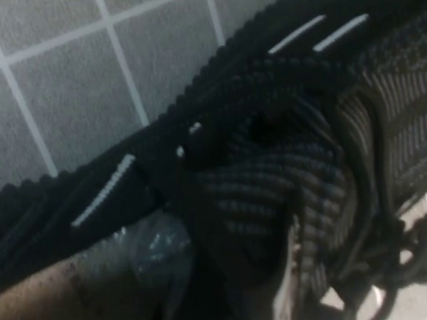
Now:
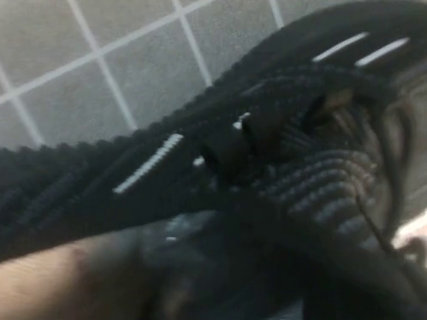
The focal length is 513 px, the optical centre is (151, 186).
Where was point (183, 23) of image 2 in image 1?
[110, 34]
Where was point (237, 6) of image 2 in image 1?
[174, 19]
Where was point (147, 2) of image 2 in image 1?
[67, 6]
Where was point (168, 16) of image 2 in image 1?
[92, 25]
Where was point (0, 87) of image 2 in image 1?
out of view
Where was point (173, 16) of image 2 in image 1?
[98, 25]
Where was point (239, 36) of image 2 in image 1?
[175, 54]
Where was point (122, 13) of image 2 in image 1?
[35, 16]
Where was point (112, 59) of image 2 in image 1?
[21, 71]
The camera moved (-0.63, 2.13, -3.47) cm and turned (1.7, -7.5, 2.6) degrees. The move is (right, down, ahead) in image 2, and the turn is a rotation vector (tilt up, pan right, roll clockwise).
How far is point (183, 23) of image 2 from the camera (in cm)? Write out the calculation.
In image 1: (110, 34)
Lens distortion: small
Without the rotation = (110, 34) rotated by (-1.7, 7.5, -2.6) degrees = (171, 51)
Parallax in y = 51 − 23 = 28 px
Pixels from centre = 51 − 186 = -135 px
Depth = (focal length × move down − pixels from centre × move ahead) ÷ parallax = (513 × 2.13 − (-135) × (-3.47)) ÷ 28 = (1092.69 − 468.45) ÷ 28 = 624.24 ÷ 28 = 22.3 cm
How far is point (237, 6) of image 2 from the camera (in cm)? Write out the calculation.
In image 1: (174, 19)
Lens distortion: small
Without the rotation = (174, 19) rotated by (-1.7, 7.5, -2.6) degrees = (234, 31)
Parallax in y = 31 − 6 = 25 px
Pixels from centre = 31 − 186 = -155 px
Depth = (focal length × move down − pixels from centre × move ahead) ÷ parallax = (513 × 2.13 − (-155) × (-3.47)) ÷ 25 = (1092.69 − 537.85) ÷ 25 = 554.84 ÷ 25 = 22.2 cm
